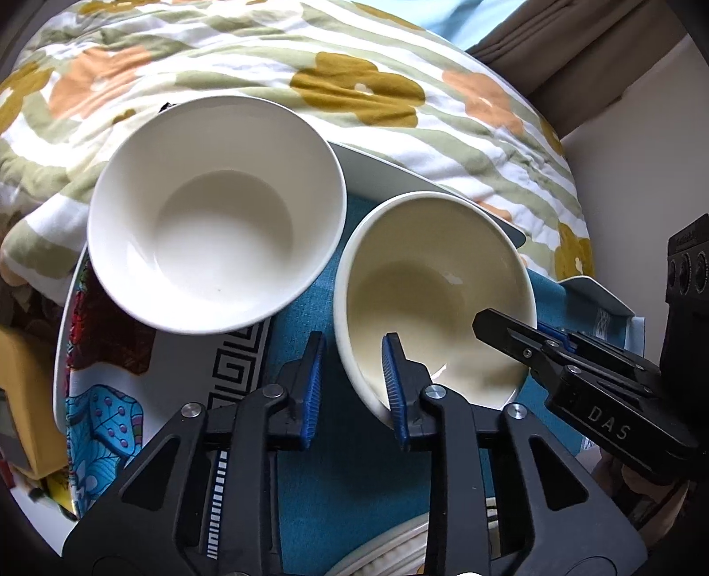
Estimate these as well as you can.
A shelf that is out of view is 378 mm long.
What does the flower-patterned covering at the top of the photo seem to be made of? Fabric
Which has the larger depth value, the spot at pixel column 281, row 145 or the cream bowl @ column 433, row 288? The cream bowl @ column 433, row 288
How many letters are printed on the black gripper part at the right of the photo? There are three letters printed on it.
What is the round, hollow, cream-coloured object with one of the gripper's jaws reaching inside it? It is a bowl.
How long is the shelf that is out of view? The shelf is 378 mm long.
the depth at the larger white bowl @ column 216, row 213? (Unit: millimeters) 126 mm
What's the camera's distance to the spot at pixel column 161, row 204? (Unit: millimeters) 107 mm
